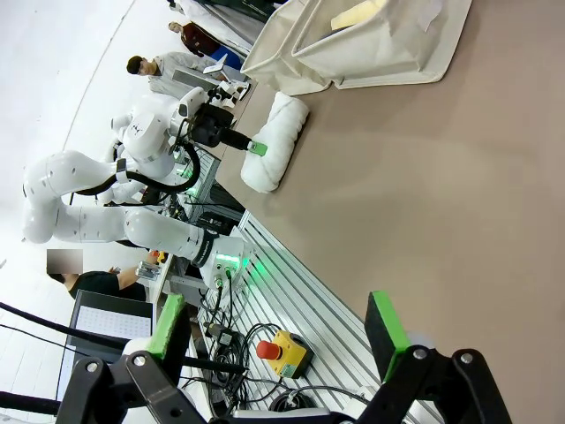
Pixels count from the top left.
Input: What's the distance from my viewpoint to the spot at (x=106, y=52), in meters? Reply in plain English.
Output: The distance between the lens and the spot at (x=106, y=52) is 4.275 m.
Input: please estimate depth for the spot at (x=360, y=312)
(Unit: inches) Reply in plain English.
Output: Relative to the camera, the spot at (x=360, y=312) sits at a depth of 14.5 in.
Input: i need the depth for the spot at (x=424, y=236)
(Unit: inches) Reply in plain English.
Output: The depth of the spot at (x=424, y=236) is 13.0 in.
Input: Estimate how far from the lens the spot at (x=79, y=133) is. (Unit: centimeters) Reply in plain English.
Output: Seen from the camera, the spot at (x=79, y=133) lies at a depth of 430.2 cm.
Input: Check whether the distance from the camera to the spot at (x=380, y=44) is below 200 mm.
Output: nope
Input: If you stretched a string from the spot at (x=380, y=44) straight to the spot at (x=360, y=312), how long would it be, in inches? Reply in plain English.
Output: The straight-line distance between the spot at (x=380, y=44) and the spot at (x=360, y=312) is 13.4 in.
